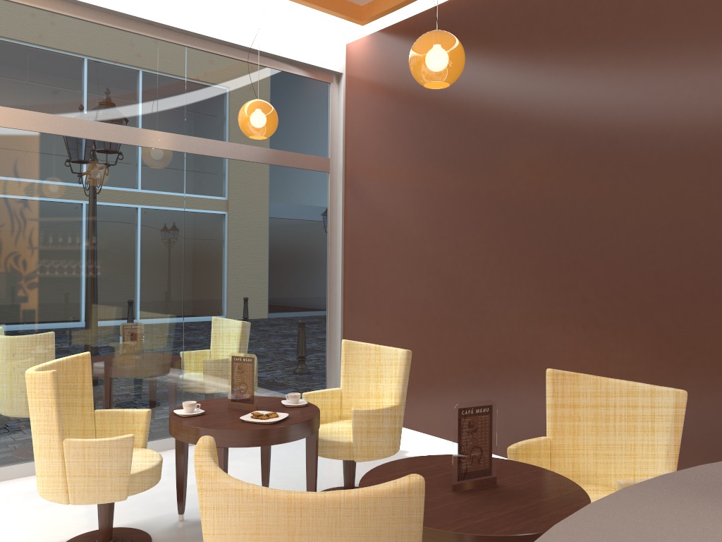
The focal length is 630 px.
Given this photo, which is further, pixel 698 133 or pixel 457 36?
pixel 457 36

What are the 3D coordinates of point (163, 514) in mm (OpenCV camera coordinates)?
(-1217, 1499, 3848)

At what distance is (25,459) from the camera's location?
14.8ft

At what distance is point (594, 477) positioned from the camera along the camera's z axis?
123 inches

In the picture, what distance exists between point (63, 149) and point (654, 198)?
4125mm

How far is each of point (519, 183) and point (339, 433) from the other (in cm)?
225

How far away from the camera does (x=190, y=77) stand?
17.5 ft

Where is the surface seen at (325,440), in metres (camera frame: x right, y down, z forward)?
(-0.22, 1.05, 3.88)

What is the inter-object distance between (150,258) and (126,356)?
0.81 meters

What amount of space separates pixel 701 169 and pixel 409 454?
307cm

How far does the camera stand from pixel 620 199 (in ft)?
13.1

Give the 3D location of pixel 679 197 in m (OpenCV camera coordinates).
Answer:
(1.85, -0.43, 3.64)

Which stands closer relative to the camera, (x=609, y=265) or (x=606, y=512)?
(x=606, y=512)

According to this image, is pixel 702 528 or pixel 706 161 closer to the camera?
pixel 702 528

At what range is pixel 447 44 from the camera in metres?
3.18

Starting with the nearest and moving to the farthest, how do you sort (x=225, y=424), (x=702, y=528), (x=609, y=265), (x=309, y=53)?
(x=702, y=528) < (x=225, y=424) < (x=609, y=265) < (x=309, y=53)

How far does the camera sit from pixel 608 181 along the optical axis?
4.05 meters

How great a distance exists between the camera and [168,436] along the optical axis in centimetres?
522

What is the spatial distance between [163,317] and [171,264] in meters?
0.45

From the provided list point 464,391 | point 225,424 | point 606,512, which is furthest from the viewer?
point 464,391

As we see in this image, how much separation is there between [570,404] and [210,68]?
409 cm

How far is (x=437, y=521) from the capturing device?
209cm

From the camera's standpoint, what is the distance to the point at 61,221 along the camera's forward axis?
4.67 m
